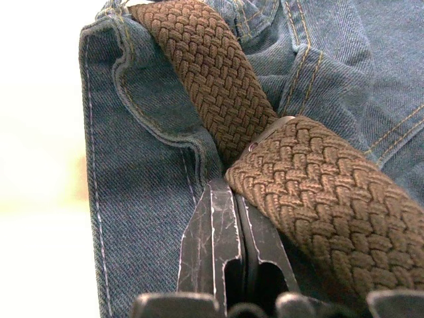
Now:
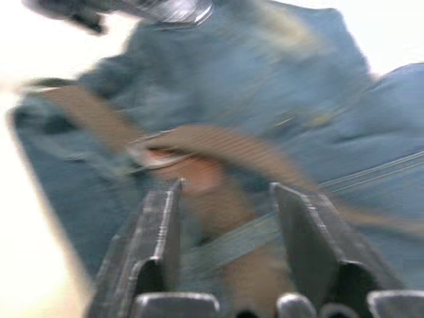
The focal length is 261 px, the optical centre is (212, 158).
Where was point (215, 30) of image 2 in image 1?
out of view
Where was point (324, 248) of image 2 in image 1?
on the gripper
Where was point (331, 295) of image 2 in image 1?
on the gripper
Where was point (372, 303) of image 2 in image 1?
on the gripper
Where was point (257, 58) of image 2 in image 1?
out of view
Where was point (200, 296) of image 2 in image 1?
on the gripper
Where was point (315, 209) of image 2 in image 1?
on the gripper
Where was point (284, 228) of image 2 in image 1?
on the gripper
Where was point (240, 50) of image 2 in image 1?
out of view
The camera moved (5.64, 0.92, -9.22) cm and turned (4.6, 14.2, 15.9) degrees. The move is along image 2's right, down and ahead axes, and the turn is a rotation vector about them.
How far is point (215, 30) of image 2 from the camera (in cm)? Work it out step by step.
Match in image 1: out of view, so can't triangulate
Depth by eye ~ 30.5 cm
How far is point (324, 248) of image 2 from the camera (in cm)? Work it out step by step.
Match in image 1: it moves with the camera, so can't triangulate
Depth by eye ~ 6.3 cm
